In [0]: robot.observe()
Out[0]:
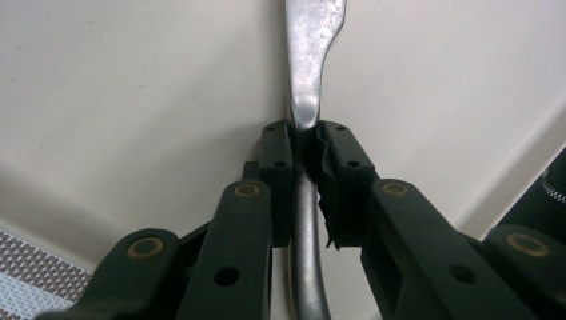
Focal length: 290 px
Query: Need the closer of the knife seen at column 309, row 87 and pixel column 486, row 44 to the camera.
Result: the knife seen at column 309, row 87
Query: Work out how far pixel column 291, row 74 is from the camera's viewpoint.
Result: approximately 9.5 centimeters
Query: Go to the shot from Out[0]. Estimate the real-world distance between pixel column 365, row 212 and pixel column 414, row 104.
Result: approximately 7.1 centimeters
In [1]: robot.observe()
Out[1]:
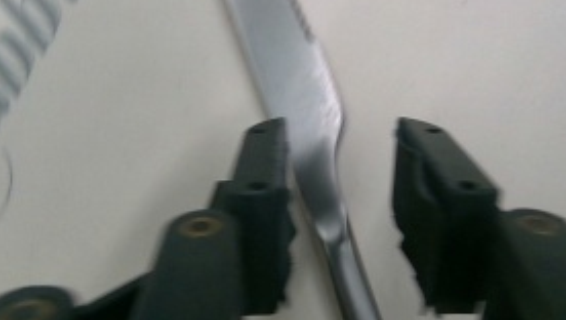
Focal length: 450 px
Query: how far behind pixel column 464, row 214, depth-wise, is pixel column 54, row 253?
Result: approximately 4.7 centimeters
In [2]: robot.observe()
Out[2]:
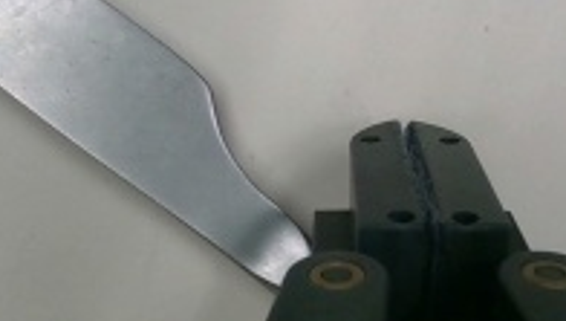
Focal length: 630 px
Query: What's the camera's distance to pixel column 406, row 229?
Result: approximately 7.7 centimeters
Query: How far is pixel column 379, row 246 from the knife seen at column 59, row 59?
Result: approximately 6.3 centimeters
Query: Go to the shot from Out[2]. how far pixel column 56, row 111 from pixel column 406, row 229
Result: approximately 6.3 centimeters
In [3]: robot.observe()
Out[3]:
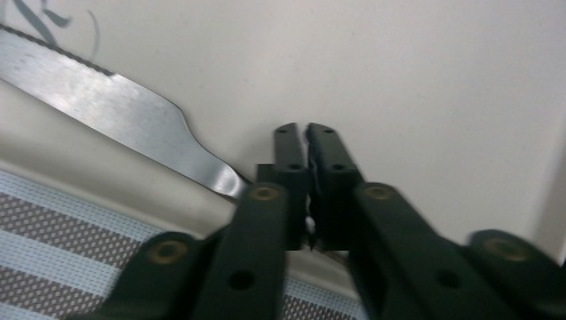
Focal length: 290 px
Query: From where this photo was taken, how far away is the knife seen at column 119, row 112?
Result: approximately 10.2 centimeters
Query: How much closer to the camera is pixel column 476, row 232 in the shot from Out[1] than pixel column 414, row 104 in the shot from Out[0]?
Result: 5.0 centimeters
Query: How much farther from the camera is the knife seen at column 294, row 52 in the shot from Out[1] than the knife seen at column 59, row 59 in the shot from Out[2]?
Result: 2.3 centimeters
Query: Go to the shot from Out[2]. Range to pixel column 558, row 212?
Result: approximately 11.1 centimeters
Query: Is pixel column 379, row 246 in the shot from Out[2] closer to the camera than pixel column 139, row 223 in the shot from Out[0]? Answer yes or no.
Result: yes
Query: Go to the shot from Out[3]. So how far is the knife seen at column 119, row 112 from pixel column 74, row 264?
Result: approximately 5.6 centimeters
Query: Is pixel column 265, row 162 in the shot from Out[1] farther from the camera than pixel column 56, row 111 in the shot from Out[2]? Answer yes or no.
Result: no
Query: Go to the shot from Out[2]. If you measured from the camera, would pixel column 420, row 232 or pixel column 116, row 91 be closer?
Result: pixel column 420, row 232
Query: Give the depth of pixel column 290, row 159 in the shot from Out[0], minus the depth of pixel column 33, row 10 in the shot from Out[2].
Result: -2.8 centimeters
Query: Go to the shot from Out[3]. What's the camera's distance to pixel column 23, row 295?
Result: approximately 9.9 centimeters
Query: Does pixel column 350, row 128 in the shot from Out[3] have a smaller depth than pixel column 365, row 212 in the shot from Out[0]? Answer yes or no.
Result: no
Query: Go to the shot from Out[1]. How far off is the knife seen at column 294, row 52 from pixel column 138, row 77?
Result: approximately 4.4 centimeters
